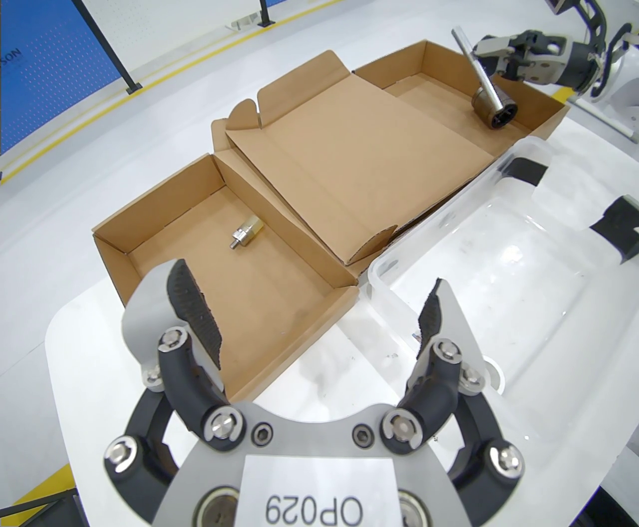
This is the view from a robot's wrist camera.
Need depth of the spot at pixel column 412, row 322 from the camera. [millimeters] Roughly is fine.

Approximately 219 mm

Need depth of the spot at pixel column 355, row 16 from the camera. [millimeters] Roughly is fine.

Approximately 2162 mm

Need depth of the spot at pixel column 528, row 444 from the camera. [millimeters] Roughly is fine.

Approximately 230 mm

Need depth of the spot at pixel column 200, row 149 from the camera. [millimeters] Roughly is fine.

Approximately 1552 mm

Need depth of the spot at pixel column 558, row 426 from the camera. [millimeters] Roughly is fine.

Approximately 232 mm

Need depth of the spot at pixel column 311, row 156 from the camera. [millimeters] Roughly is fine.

Approximately 369 mm

